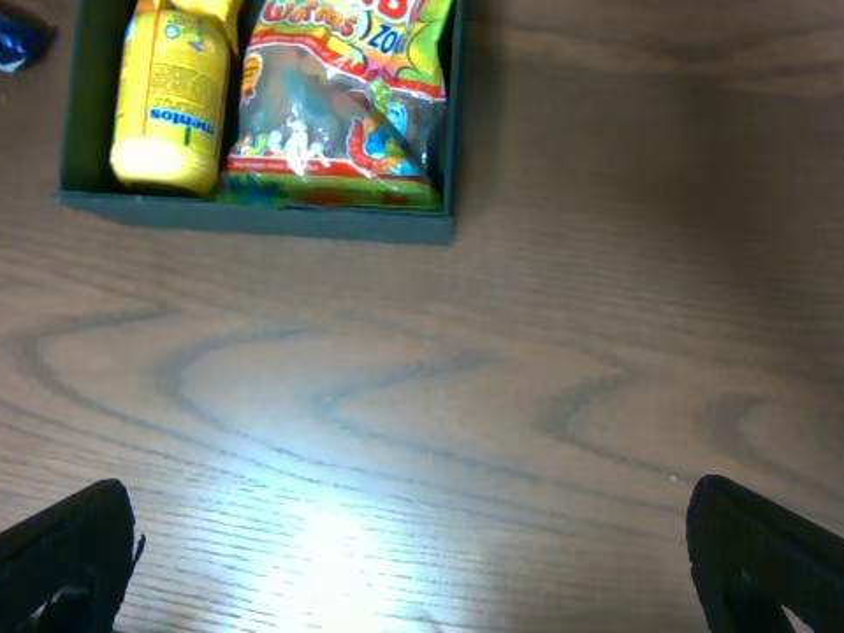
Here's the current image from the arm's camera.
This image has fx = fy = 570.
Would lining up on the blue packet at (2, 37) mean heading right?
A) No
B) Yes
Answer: A
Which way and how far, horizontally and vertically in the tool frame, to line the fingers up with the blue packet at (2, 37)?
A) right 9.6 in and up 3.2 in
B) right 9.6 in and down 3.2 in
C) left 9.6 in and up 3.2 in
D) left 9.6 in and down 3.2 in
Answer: C
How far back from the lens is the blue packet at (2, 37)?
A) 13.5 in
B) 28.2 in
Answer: A
